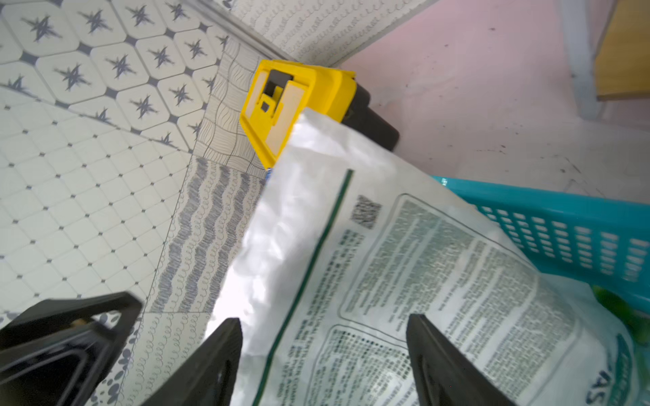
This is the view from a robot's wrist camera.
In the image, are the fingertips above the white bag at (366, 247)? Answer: No.
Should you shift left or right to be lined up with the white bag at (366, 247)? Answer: Right.
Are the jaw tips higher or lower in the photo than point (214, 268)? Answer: Lower.
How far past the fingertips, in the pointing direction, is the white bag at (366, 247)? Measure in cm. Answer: About 3.9 cm.
